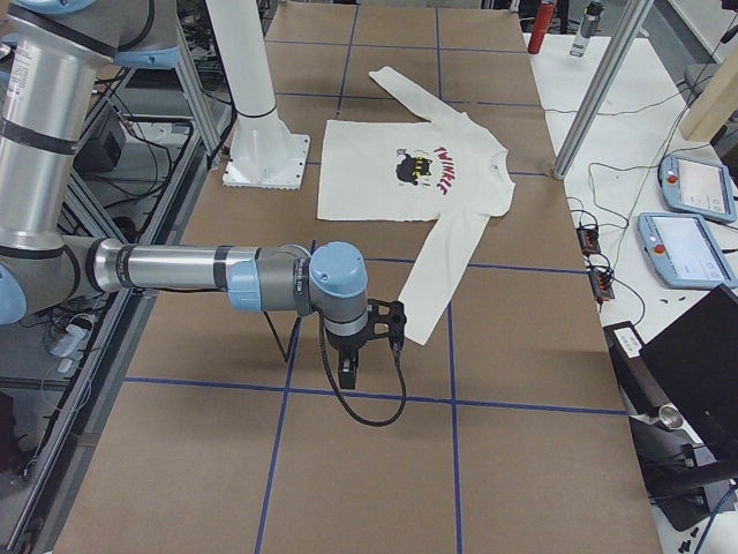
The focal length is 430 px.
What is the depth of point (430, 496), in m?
0.89
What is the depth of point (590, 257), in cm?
136.2
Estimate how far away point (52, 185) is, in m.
0.58
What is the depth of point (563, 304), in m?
1.16
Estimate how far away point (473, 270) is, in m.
1.23
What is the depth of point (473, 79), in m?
1.79
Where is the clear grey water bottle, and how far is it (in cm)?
(589, 22), 196.8 cm
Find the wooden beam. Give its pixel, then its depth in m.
(716, 105), 1.591 m
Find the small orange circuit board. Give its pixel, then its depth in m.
(587, 236), 1.386 m
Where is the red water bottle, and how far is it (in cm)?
(543, 19), 196.7 cm
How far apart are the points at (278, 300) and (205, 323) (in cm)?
61.8
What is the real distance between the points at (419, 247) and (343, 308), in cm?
70.3
